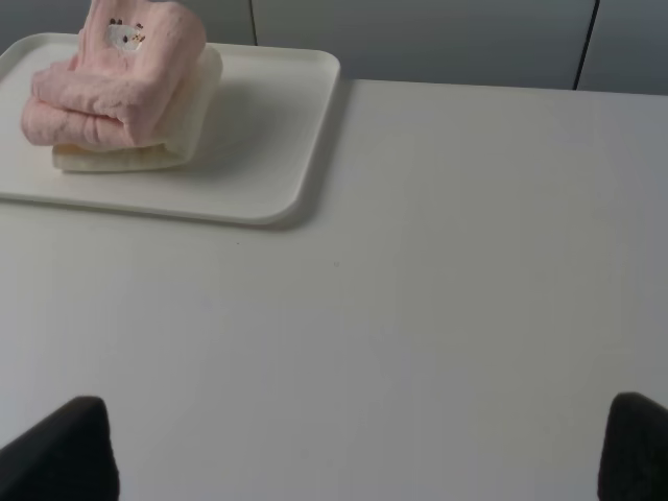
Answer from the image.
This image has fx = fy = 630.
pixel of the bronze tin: no bronze tin in view
depth excess of the tray at pixel (271, 136) over point (539, 475) (m): 0.217
